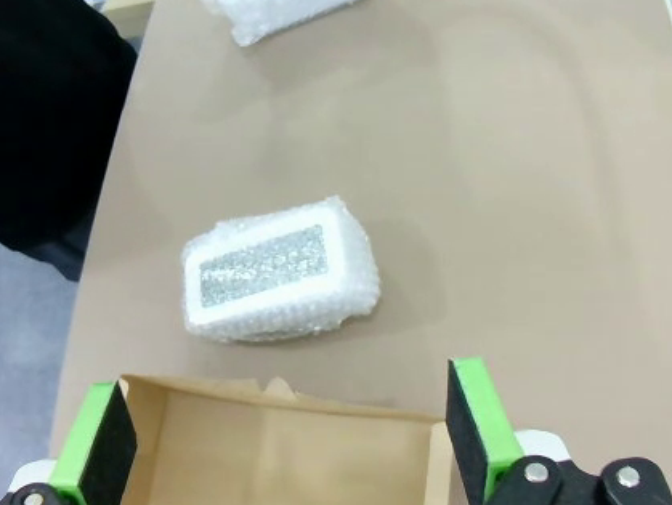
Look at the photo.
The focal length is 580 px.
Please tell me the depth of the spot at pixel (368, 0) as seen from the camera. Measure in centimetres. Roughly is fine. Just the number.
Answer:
58
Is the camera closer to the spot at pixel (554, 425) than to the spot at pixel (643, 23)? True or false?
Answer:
True
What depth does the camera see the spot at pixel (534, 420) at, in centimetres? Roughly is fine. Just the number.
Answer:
43
